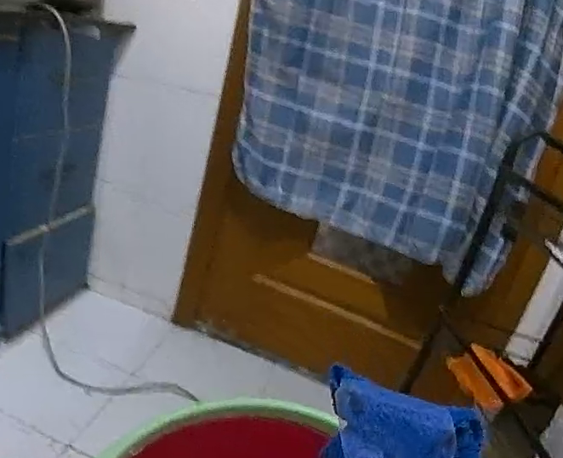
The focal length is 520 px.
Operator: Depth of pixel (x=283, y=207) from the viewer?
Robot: Its depth is about 1.26 meters.
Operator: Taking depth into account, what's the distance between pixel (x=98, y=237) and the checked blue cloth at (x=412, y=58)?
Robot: Roughly 0.97 meters in a straight line.
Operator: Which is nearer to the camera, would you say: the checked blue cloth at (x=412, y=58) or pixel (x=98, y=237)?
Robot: The checked blue cloth at (x=412, y=58) is in front.
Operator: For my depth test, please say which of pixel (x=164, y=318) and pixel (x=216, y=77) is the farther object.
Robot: Pixel (x=164, y=318).
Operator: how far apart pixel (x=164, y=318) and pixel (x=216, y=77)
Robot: The distance is about 0.69 meters.
